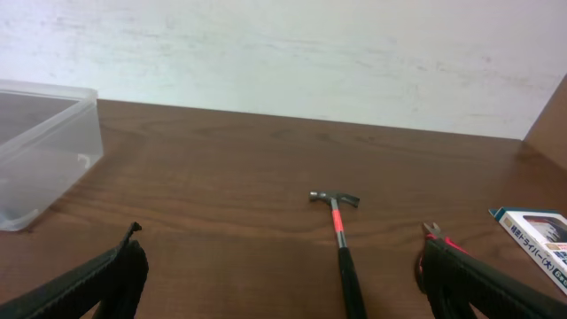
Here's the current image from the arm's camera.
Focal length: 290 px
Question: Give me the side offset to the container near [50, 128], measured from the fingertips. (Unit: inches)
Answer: Left by 9.6in

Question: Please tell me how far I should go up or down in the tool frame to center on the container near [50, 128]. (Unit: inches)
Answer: Down by 1.0in

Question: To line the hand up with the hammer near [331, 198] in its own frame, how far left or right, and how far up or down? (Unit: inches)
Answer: Right by 2.6in, down by 5.3in

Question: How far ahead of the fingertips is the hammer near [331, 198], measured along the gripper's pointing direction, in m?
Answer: 0.254m

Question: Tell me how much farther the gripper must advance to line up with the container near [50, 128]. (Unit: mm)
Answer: 210mm

